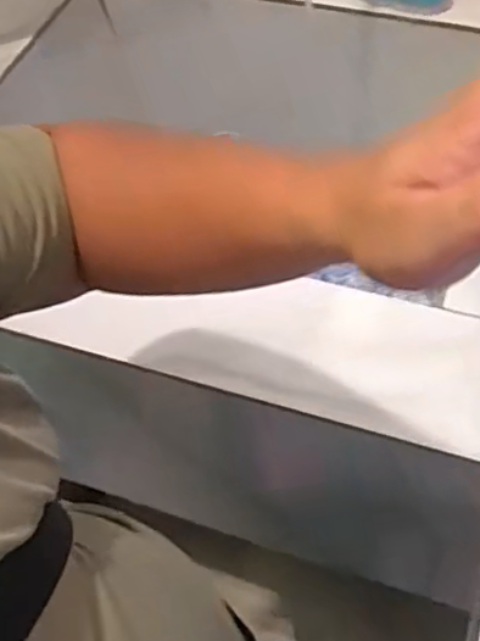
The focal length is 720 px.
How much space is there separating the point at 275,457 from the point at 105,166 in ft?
1.454

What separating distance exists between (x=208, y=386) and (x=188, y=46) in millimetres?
554

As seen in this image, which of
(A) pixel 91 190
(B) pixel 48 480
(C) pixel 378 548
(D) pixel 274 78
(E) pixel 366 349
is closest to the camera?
(B) pixel 48 480

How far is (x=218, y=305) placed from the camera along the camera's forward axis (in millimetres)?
682

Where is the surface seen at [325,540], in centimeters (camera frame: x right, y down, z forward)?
(10.6, 26.2, 90.8)

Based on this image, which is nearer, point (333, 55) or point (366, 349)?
point (366, 349)

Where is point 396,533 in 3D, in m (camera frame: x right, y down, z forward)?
(0.175, 0.233, 0.828)

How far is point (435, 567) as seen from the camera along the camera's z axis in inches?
34.03

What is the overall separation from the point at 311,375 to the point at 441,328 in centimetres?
12.3

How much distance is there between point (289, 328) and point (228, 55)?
499 mm

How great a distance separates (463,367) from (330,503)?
27.7 centimetres

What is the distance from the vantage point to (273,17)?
0.924 meters

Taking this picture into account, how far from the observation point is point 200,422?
0.731 meters

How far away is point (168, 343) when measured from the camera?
0.667 meters

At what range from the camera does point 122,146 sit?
0.387 meters

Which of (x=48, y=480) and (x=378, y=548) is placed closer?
(x=48, y=480)

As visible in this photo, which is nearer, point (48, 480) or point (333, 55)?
point (48, 480)

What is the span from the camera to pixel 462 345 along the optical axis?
2.034ft

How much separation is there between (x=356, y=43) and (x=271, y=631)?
3.609 feet

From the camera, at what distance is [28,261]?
0.362m

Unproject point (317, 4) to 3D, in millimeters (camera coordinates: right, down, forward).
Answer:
(99, -411, 891)

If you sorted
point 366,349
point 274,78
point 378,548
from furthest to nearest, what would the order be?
point 274,78
point 378,548
point 366,349

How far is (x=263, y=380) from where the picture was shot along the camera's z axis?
63.9 cm
